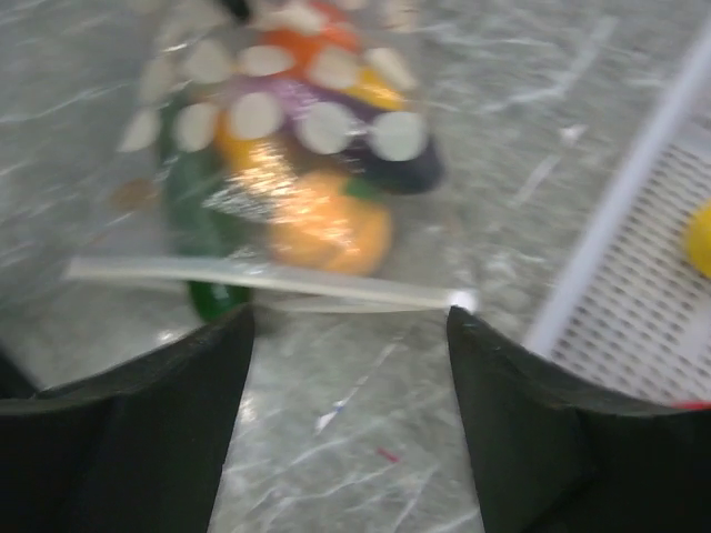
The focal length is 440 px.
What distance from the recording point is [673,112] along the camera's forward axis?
0.244m

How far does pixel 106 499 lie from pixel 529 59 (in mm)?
411

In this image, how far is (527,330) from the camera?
321 millimetres

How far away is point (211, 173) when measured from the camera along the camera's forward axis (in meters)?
0.252

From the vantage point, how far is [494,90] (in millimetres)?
363

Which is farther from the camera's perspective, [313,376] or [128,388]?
[313,376]

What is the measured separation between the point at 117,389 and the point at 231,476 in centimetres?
25.3

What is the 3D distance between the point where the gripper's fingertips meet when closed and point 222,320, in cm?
4.2

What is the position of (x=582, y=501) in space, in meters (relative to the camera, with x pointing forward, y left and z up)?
(0.063, -0.032, -0.035)

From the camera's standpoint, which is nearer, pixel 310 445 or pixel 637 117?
pixel 310 445

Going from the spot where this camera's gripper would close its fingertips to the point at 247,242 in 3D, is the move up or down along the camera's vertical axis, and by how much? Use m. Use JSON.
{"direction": "up", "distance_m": 0.031}

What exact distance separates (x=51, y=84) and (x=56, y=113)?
0.090 feet

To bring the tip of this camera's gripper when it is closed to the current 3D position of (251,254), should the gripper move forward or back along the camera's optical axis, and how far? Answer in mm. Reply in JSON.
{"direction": "forward", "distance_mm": 98}

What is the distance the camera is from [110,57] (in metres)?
0.363

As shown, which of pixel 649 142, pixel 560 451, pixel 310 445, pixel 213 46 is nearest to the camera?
pixel 560 451

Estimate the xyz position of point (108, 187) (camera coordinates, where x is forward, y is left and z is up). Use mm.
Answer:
(338, 200, 60)

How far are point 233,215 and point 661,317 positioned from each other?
311 mm

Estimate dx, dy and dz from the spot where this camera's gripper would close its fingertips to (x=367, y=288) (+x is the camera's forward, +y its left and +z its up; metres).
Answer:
(0.097, -0.007, 0.005)

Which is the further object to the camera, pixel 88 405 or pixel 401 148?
pixel 401 148

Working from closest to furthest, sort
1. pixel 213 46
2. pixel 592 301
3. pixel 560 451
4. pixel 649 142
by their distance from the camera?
pixel 560 451 → pixel 649 142 → pixel 213 46 → pixel 592 301

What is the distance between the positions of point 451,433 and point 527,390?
0.806ft

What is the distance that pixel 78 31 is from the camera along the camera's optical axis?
36.7 cm

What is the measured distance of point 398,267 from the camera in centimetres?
32.9

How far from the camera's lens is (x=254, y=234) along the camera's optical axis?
0.249 meters

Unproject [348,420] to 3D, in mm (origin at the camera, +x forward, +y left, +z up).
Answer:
(305, 11, -109)

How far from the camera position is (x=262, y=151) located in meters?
0.248

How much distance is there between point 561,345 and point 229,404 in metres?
0.263
